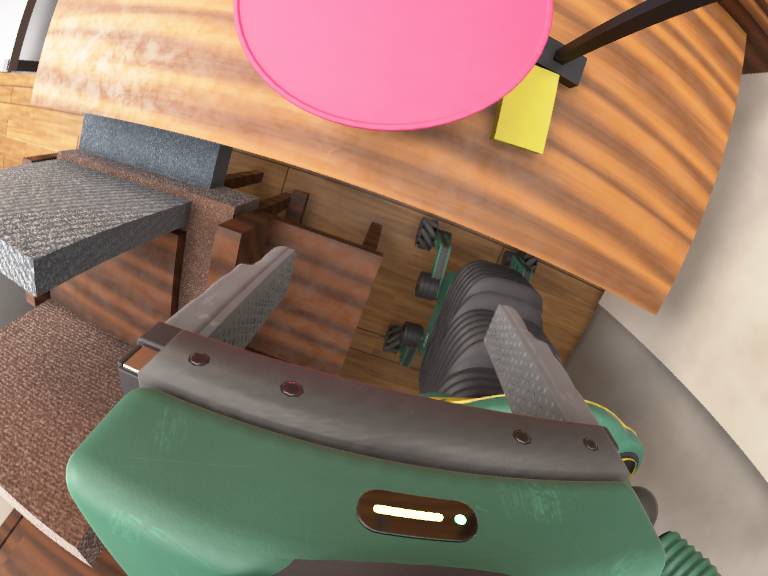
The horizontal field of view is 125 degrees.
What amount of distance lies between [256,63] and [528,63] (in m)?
0.263

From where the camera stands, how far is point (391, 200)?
1306mm

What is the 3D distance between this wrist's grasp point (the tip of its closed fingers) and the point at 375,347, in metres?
1.380

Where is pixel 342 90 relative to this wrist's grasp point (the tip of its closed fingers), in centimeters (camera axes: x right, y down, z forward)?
(-4.4, -18.9, 10.7)

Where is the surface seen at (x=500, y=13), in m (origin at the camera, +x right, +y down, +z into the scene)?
(0.112, -0.263, 0.255)

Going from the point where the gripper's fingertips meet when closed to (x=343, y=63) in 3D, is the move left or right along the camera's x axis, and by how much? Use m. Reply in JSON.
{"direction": "left", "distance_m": 0.043}

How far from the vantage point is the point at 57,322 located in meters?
0.777

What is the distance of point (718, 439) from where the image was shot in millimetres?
608

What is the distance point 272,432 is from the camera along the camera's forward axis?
0.181ft

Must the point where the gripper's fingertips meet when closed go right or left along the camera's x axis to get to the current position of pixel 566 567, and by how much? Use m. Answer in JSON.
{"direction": "right", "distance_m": 0.024}

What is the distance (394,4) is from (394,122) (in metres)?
0.122

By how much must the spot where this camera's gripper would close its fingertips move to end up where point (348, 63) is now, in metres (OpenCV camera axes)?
(-0.038, -0.214, 0.097)

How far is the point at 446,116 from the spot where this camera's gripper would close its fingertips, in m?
0.206

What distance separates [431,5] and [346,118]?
14.2 centimetres

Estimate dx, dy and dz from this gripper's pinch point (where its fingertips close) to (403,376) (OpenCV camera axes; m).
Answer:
(0.085, 0.403, 1.407)

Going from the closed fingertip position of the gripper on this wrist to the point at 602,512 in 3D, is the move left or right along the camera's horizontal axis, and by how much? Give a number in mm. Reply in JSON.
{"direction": "right", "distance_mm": 37}

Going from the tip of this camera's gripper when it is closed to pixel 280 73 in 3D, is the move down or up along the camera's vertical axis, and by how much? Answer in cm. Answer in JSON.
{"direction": "up", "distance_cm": 21.1}

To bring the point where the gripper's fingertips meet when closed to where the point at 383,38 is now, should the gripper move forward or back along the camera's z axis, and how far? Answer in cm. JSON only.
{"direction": "forward", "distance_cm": 8.7}

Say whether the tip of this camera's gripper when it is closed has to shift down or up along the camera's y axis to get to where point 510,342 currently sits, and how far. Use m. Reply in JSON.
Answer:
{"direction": "down", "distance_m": 0.020}

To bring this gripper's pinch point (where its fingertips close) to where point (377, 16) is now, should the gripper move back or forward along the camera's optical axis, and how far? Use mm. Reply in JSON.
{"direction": "forward", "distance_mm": 78}
